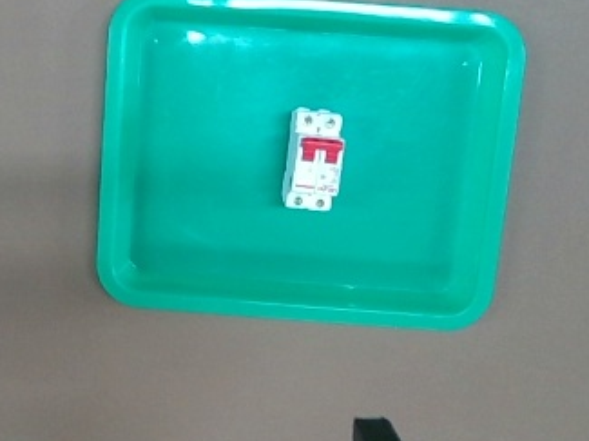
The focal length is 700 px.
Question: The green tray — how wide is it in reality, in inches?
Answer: 13.1 in

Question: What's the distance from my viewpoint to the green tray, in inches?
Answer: 23.3 in

